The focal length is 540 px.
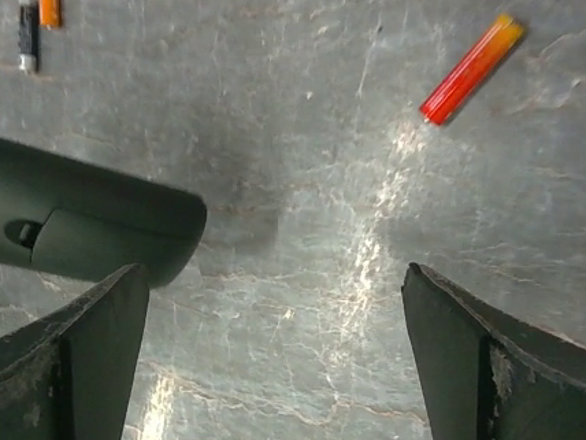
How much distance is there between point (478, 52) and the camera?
184 mm

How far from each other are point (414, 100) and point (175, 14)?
12.9 centimetres

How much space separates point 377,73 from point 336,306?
9.7 centimetres

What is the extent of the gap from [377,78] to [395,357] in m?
0.11

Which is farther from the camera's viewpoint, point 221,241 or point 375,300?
point 221,241

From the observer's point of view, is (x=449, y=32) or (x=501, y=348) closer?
(x=501, y=348)

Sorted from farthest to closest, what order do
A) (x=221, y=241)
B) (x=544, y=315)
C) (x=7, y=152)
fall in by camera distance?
(x=221, y=241)
(x=544, y=315)
(x=7, y=152)

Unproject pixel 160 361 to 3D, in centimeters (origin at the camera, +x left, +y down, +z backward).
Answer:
(6.9, 7.4, -28.0)

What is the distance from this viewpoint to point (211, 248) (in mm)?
258

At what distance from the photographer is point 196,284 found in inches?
10.42

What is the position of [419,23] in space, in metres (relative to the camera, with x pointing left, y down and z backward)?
(-0.048, -0.074, -0.203)

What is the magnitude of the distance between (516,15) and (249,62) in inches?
4.40

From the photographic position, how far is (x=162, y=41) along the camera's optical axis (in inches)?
10.42

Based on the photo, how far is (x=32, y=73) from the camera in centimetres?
31.6

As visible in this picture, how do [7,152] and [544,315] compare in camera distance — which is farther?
[544,315]

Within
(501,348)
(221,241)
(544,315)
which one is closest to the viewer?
(501,348)

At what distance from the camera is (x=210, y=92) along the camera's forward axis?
252mm

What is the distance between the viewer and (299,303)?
0.777 feet

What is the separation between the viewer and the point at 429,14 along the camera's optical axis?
0.20 metres

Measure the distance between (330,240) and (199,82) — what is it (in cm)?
10.0

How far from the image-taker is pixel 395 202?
0.21m

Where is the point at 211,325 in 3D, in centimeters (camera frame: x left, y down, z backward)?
(4.0, 5.1, -26.2)
